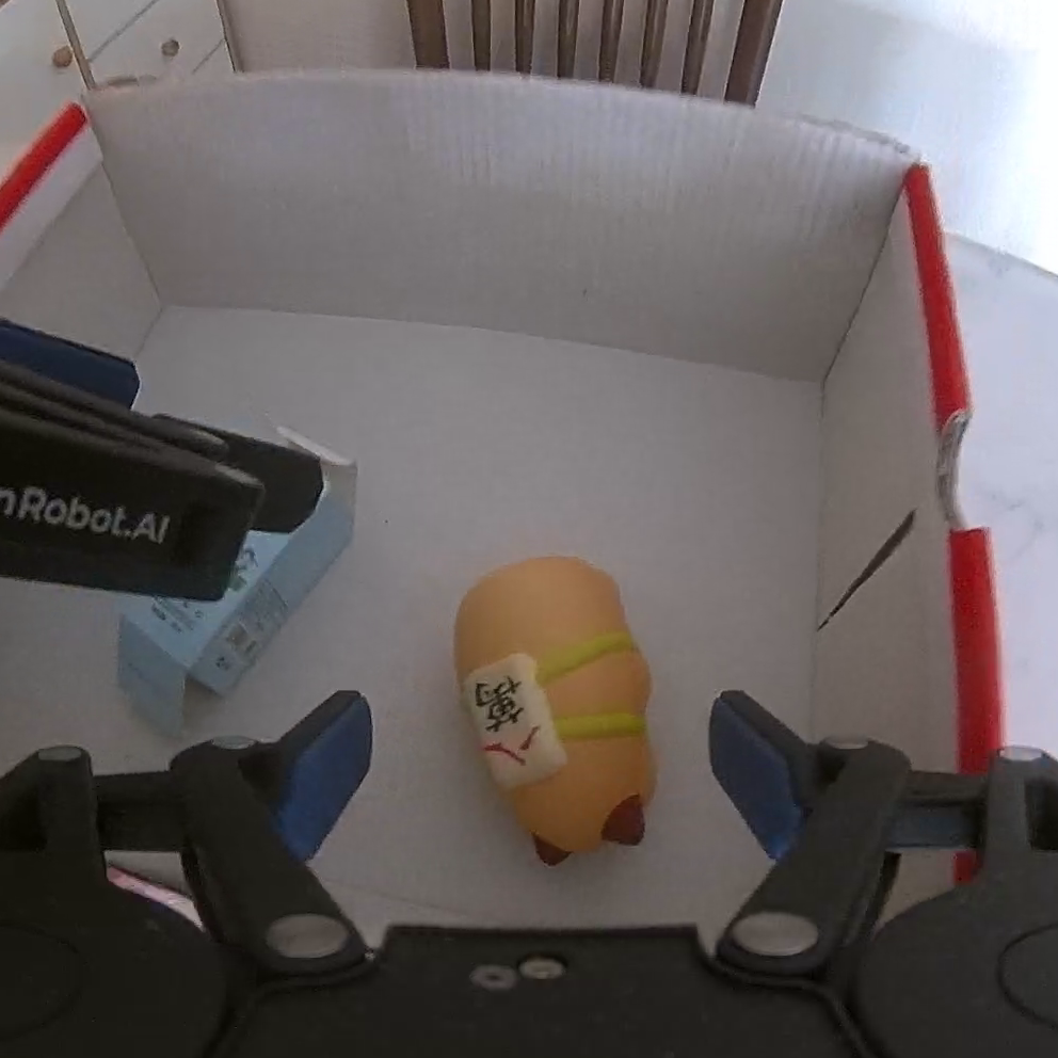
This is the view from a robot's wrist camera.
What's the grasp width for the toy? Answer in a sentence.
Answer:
It's about 46 millimetres across.
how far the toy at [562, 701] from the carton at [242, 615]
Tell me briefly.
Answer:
About 98 millimetres apart.
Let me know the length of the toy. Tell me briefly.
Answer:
Maybe 76 millimetres.
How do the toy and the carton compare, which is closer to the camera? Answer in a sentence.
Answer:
The nearer one is the toy.
